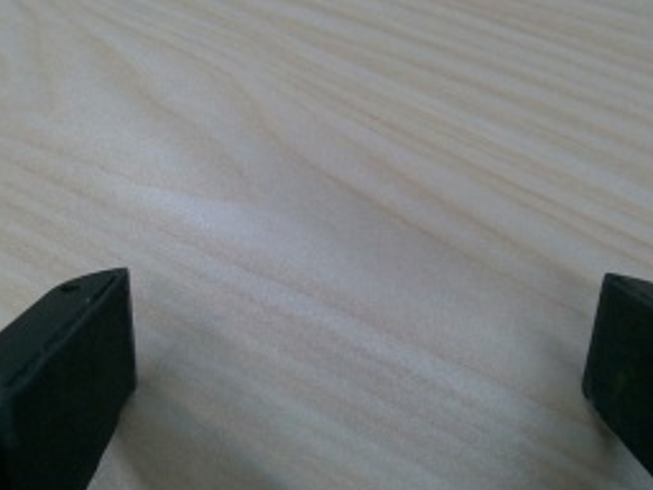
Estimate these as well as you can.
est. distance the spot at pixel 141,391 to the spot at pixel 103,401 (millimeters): 25
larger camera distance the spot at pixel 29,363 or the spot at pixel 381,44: spot at pixel 381,44
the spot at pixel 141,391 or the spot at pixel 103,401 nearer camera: spot at pixel 103,401
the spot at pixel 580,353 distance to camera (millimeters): 106
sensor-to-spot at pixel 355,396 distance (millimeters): 100
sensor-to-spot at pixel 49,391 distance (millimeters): 61
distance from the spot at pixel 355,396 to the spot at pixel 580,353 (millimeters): 44
